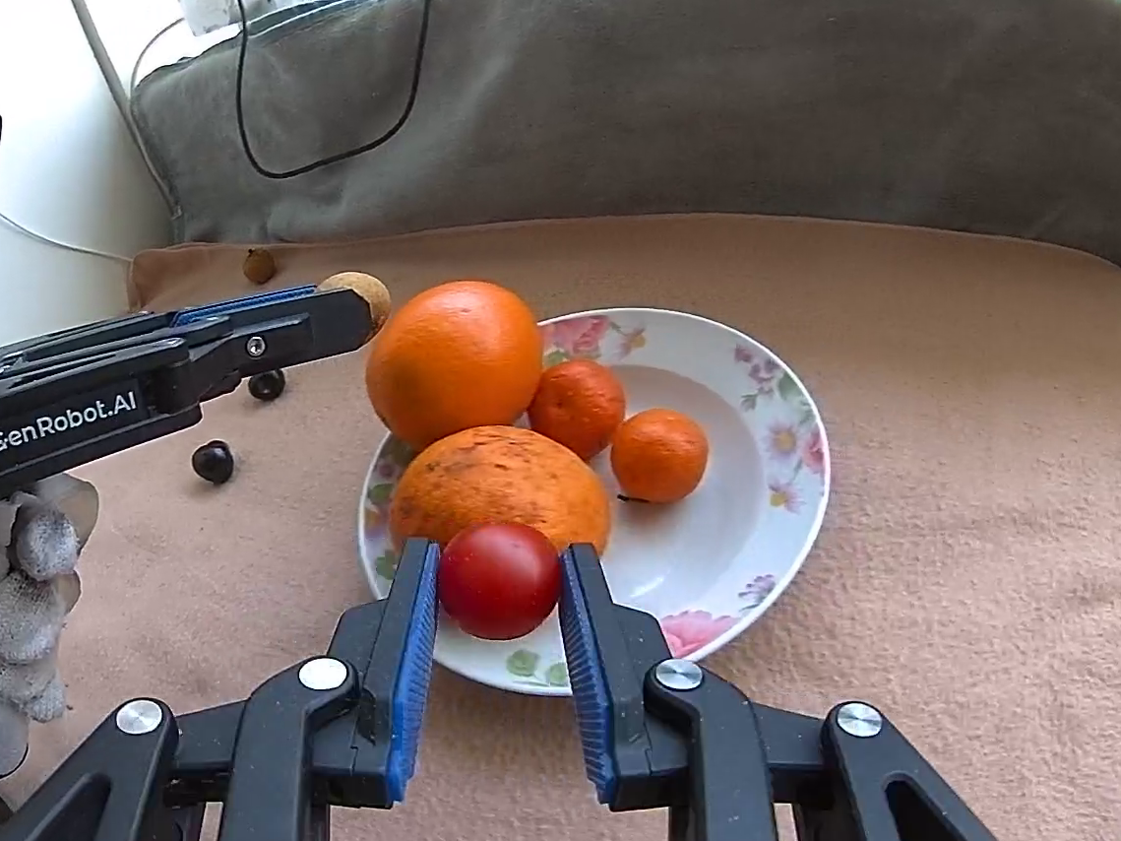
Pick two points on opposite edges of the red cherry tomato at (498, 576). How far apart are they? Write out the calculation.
Actual span: about 2.3 cm
Endpoints: (498, 524), (498, 640)
Span in the image = 640 - 524 = 116 px
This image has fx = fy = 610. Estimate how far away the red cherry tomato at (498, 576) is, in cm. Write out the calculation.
Depth = focal length * actual span / span in the image = 610 * 2.3 / 116 = 12.1 cm
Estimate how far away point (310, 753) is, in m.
0.065
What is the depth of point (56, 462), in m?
0.097
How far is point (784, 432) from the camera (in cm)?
20.7
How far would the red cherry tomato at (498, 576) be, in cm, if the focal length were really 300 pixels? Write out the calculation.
Depth = focal length * actual span / span in the image = 300 * 2.3 / 116 = 5.9 cm
